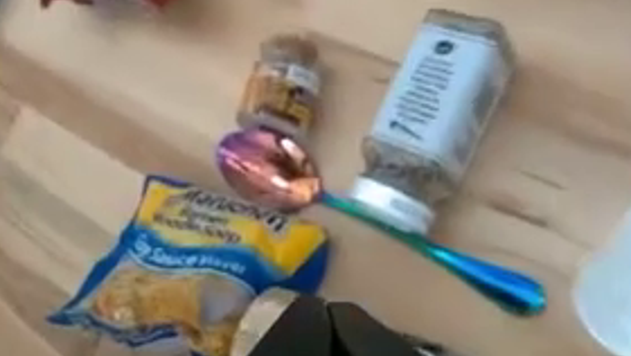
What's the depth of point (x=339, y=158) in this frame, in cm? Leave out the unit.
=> 42.7
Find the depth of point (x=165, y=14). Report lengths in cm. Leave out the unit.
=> 52.6
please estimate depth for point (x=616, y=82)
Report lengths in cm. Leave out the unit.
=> 37.2
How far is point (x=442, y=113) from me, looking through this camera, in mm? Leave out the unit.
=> 360
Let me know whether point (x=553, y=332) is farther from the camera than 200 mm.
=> Yes
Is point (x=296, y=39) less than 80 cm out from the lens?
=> Yes
